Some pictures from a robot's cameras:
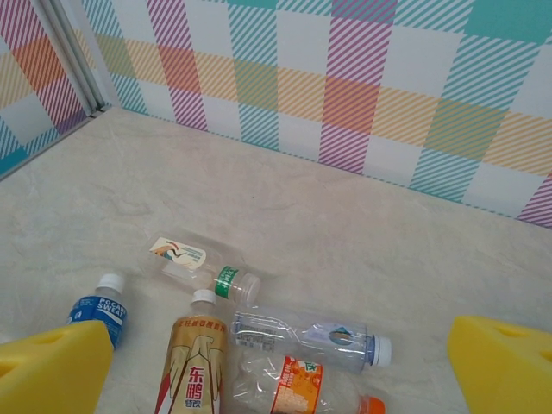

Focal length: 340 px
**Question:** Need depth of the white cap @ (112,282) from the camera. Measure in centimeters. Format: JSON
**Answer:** {"result_cm": 43.3}

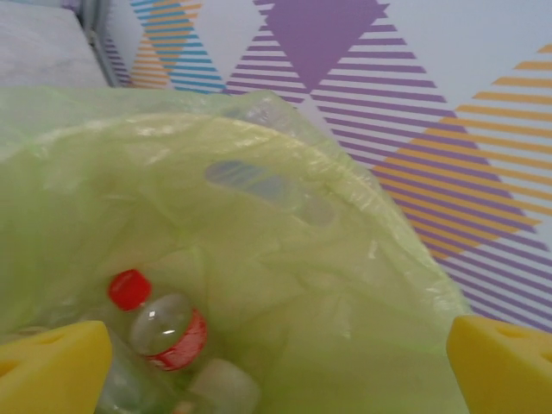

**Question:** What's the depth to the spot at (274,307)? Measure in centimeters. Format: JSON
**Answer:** {"result_cm": 26.1}

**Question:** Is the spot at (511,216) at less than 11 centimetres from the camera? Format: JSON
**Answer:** {"result": false}

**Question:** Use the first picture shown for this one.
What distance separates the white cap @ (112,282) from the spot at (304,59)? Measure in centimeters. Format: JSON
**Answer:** {"result_cm": 43.5}

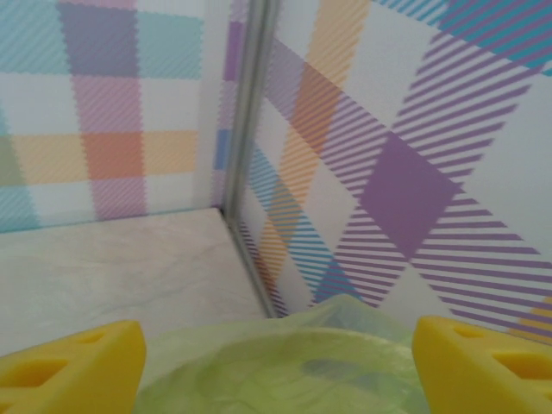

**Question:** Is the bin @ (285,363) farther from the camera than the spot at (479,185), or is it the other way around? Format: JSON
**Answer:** {"result": "spot at (479,185)"}

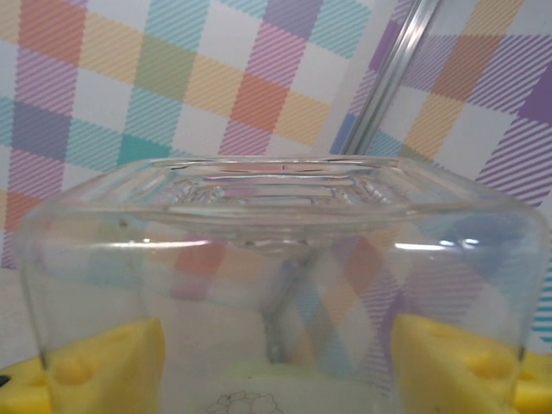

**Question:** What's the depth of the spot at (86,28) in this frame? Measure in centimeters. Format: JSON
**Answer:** {"result_cm": 53.6}

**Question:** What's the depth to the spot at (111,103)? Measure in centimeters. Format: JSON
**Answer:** {"result_cm": 59.1}

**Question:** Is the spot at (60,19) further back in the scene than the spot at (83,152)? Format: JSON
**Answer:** {"result": false}

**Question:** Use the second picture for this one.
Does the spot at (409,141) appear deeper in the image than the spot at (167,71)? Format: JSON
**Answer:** {"result": false}

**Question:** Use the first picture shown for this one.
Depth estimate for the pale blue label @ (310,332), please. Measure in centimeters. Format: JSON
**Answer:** {"result_cm": 39.8}

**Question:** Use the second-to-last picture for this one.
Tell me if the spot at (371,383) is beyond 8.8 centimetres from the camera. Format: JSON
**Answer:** {"result": true}

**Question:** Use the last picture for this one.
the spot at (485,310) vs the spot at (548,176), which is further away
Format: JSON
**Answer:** {"result": "spot at (548,176)"}

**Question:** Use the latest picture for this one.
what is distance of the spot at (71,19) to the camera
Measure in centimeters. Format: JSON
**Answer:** {"result_cm": 52.6}

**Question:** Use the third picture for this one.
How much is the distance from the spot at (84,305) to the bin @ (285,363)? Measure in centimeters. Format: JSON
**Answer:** {"result_cm": 39.9}

